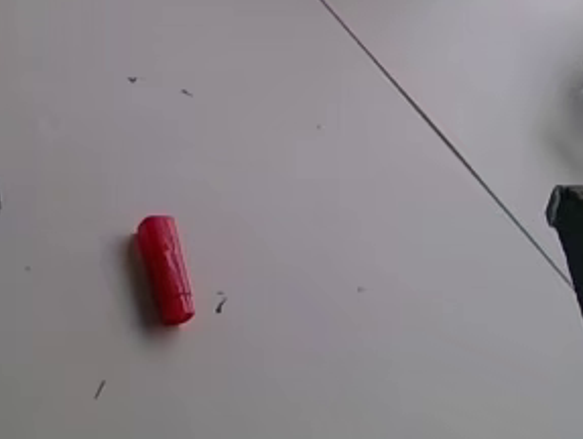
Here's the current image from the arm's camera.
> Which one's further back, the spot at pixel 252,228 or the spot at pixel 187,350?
Comparing how far the spot at pixel 252,228 and the spot at pixel 187,350 are from the camera, the farther is the spot at pixel 252,228.
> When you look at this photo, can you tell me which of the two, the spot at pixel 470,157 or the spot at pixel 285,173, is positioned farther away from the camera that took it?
Between the spot at pixel 470,157 and the spot at pixel 285,173, the more distant from the lens is the spot at pixel 470,157.
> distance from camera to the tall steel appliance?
I can't see the tall steel appliance here.
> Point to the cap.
163,267
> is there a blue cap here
Nope
